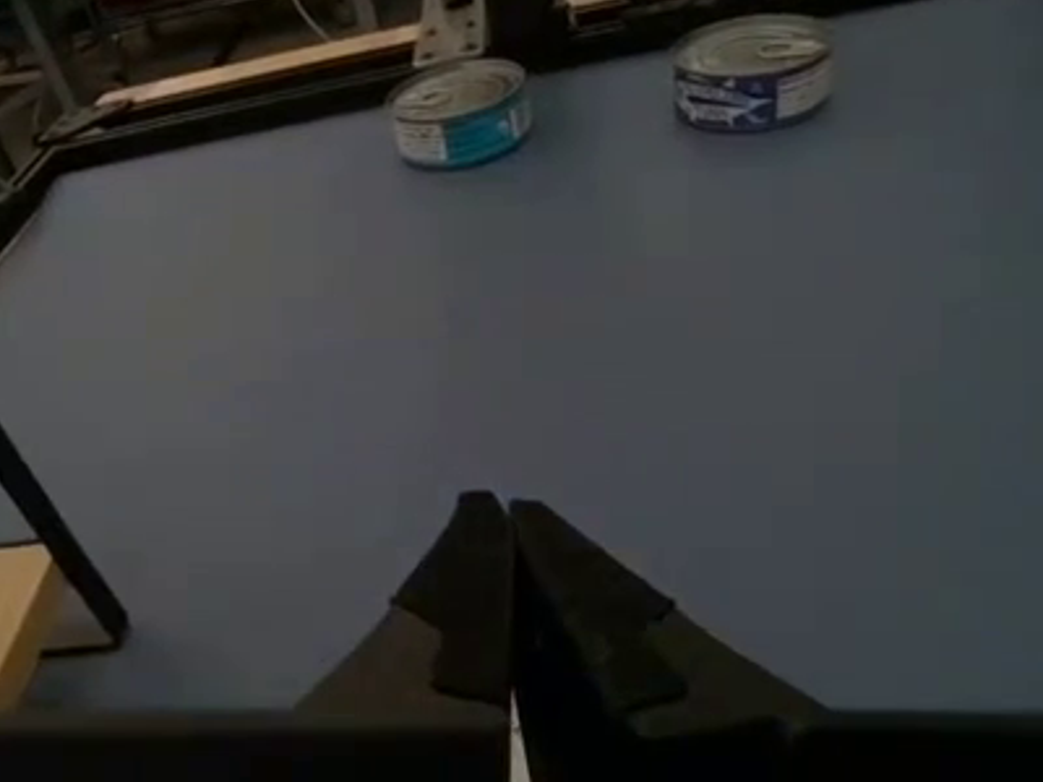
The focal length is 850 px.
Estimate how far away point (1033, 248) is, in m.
0.330
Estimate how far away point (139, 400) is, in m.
0.383
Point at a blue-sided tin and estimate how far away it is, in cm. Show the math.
Position in the image: (754, 63)
Opposite edges: (676, 74), (830, 74)
Size in pixels = 830 - 676 = 154 px
True size ~ 7.9 cm
Depth = focal length * true size / size in pixels = 850 * 7.9 / 154 = 43.6 cm
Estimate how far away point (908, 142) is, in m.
0.410
